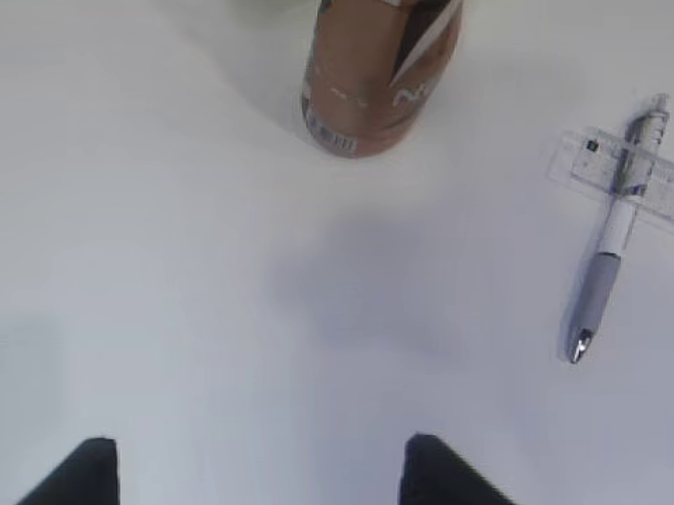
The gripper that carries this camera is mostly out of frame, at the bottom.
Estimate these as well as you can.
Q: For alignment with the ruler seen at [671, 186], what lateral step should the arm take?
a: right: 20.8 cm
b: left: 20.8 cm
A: a
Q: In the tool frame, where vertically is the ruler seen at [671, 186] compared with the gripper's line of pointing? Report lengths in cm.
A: up: 0.3 cm
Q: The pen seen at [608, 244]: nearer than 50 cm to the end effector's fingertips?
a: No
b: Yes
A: b
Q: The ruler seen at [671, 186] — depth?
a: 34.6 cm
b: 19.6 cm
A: a
